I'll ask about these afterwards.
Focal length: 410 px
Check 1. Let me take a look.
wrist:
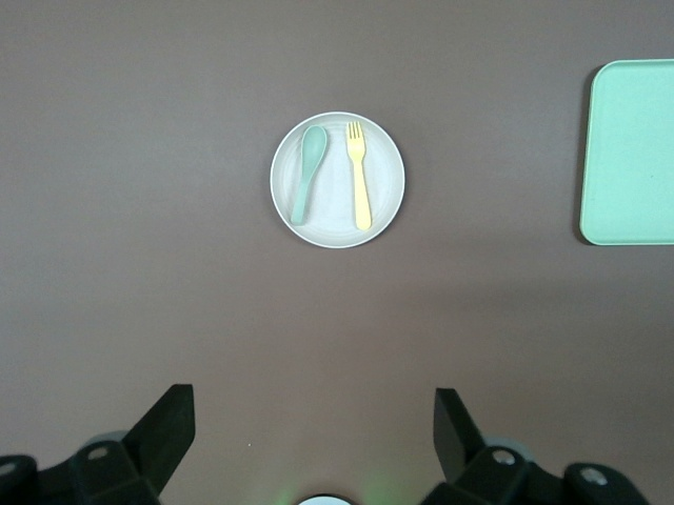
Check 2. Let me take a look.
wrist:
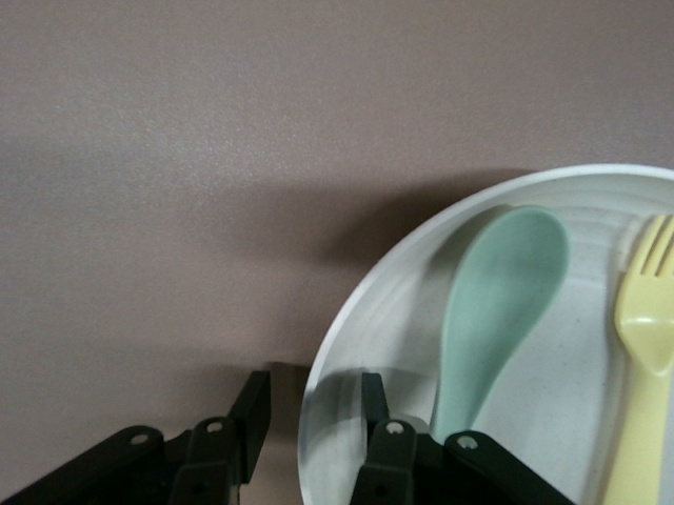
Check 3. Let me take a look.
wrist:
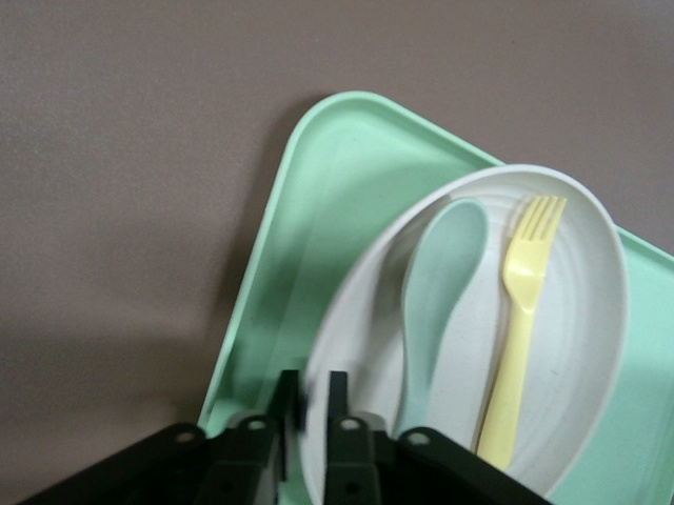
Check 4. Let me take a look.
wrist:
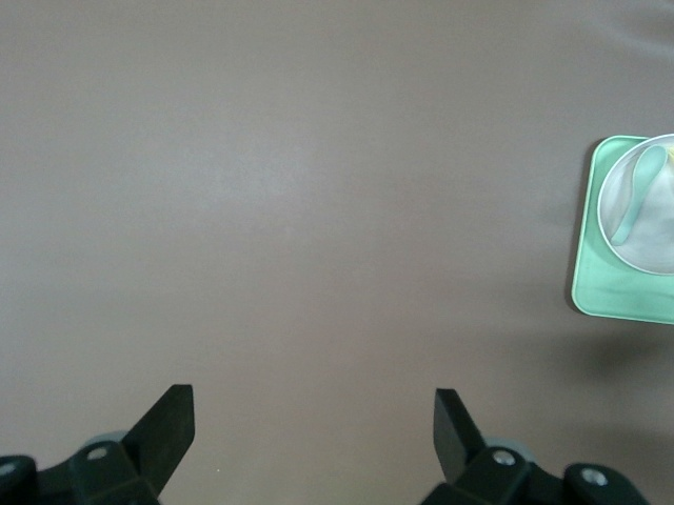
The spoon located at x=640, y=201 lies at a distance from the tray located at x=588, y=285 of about 13.9 cm.
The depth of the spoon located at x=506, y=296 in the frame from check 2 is 14.3 cm.
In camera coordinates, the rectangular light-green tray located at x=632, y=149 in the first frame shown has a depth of 59.5 cm.
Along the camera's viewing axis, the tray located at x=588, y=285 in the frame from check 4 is 60.9 cm out.
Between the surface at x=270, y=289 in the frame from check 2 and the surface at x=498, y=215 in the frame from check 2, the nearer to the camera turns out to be the surface at x=498, y=215 in the frame from check 2.
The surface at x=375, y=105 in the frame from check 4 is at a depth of 62.4 cm.
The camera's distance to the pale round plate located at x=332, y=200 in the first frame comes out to 62.8 cm.
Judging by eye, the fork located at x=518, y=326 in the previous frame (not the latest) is 19.9 cm from the camera.
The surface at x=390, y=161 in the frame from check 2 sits 15.1 cm from the camera.
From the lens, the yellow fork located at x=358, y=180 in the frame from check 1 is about 61.3 cm away.
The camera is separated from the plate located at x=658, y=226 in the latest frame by 58.5 cm.
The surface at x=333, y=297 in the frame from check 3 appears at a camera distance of 18.4 cm.
